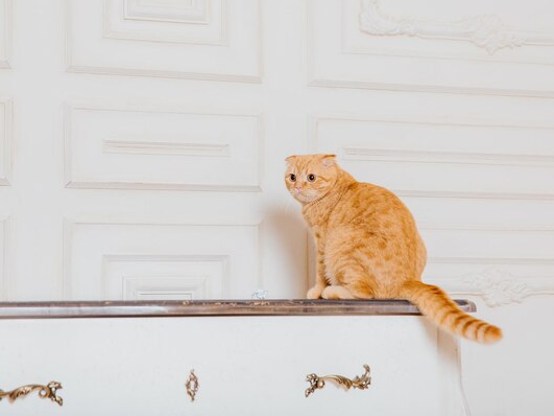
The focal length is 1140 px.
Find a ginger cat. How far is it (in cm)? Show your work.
Location: (370, 245)
Edge pixels: (287, 163), (496, 341)
Apparent size = sqrt((496 - 287)^2 + (341 - 163)^2) = 275 px
Physical size ≈ 52.6 cm
Depth = focal length * physical size / apparent size = 1140 * 52.6 / 275 = 218.1 cm
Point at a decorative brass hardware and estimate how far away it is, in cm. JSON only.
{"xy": [20, 392], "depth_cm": 184.0}
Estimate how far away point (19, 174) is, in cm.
242.7
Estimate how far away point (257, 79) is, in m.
2.562
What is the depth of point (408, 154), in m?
2.636
